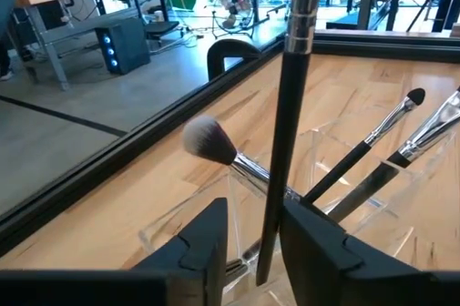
the upright brush @ (285,131) z-depth (inches): 3
Vertical direction from the gripper axis to the upright brush @ (285,131) in wrist view: up
